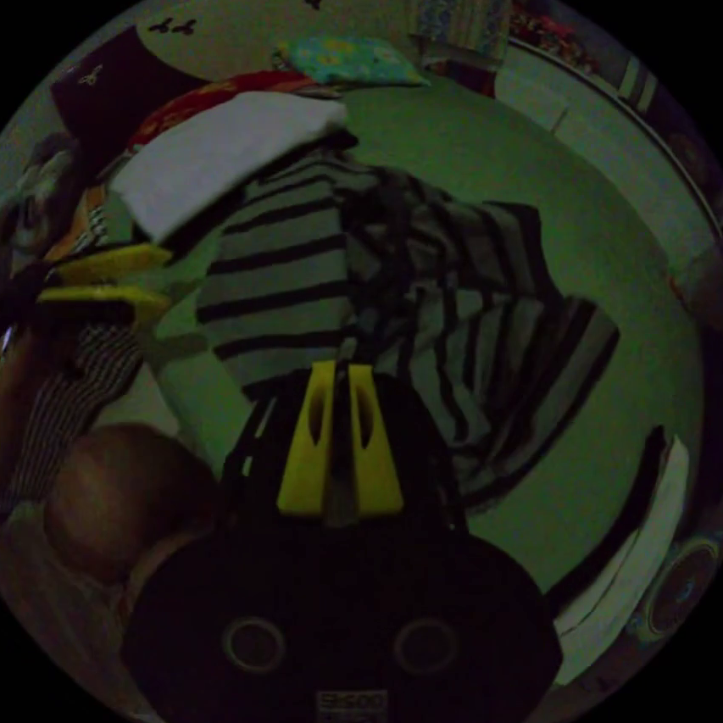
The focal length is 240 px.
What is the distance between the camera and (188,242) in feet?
0.899

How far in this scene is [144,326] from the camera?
0.247m

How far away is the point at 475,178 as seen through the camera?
1.112 ft

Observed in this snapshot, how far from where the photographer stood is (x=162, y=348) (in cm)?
24.1

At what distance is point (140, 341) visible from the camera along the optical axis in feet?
0.801

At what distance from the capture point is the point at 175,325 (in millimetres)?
246

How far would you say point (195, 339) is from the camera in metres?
0.242

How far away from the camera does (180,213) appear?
236 mm

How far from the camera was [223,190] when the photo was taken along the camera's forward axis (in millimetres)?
252
